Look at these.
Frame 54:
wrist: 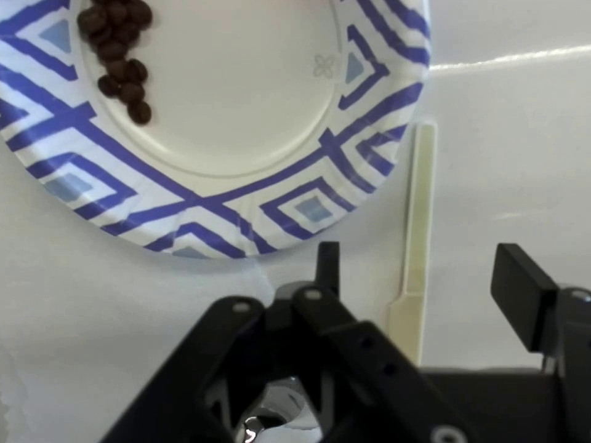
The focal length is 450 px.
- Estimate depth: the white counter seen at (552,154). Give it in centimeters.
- 18.9 centimetres
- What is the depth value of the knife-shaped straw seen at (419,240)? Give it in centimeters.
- 20.5 centimetres
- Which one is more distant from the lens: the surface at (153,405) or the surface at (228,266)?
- the surface at (228,266)
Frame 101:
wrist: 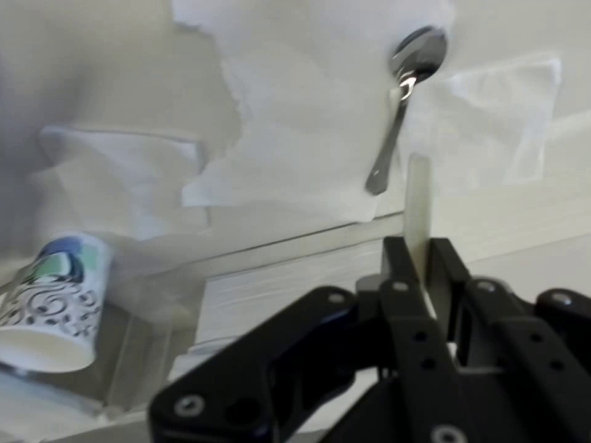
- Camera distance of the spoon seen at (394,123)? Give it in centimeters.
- 35.2 centimetres
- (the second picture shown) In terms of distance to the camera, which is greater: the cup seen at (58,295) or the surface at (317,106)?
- the cup seen at (58,295)
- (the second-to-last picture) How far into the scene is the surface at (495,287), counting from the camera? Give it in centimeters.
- 15.9 centimetres
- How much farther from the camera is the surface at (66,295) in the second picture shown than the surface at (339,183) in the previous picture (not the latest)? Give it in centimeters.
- 25.3 centimetres
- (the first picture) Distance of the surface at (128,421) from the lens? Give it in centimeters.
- 8.3 centimetres
